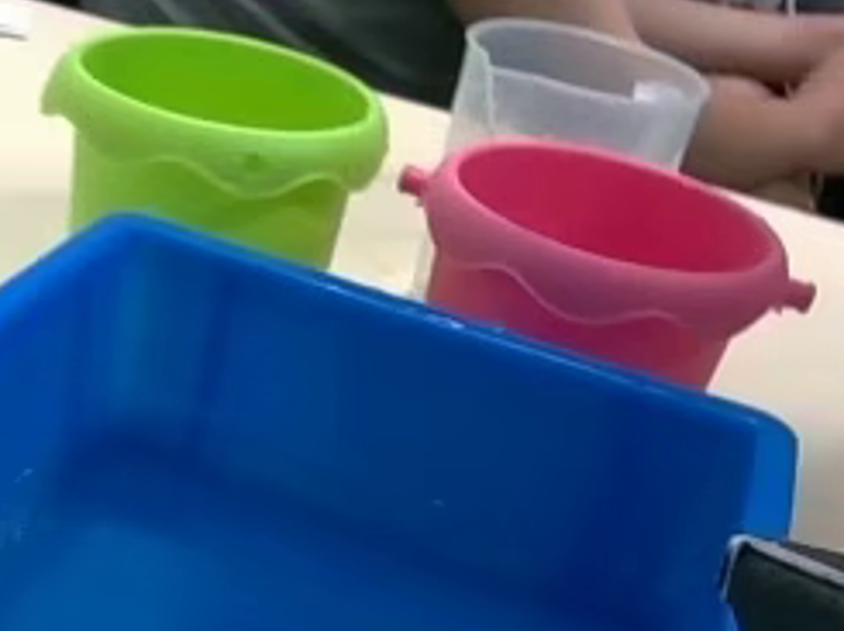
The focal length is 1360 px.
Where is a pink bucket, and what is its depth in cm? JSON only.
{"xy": [546, 267], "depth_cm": 39.8}
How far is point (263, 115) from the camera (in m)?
0.54
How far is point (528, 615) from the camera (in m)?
0.38
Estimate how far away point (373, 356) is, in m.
0.37
